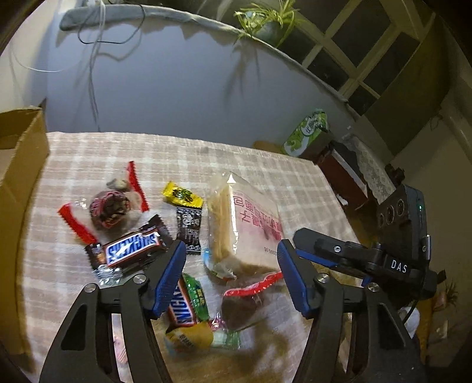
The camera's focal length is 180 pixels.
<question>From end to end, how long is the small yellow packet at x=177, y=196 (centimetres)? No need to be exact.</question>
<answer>approximately 5 cm</answer>
